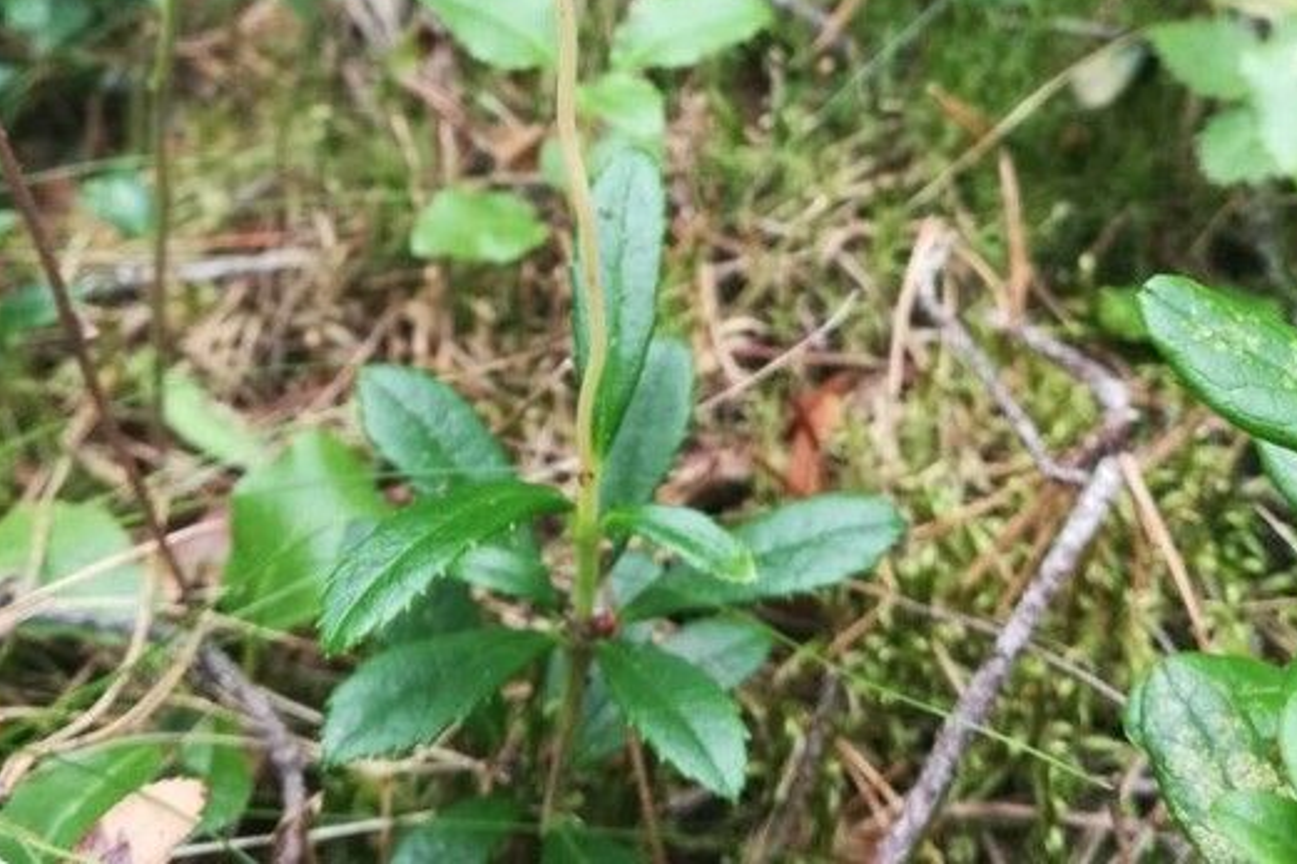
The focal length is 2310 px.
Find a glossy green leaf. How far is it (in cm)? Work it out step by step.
Pixel: (623, 280)
Endpoints: (606, 449), (636, 150)
Span in pixels = sqrt((636 - 606)^2 + (449 - 150)^2) = 301 px
Actual span ≈ 2.7 cm
Distance = focal length * actual span / span in pixels = 2310 * 2.7 / 301 = 20.7 cm
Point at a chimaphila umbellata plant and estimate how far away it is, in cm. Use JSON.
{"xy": [631, 377], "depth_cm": 20.3}
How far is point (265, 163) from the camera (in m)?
0.307
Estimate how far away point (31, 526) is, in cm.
24.3
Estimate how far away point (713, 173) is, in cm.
28.5
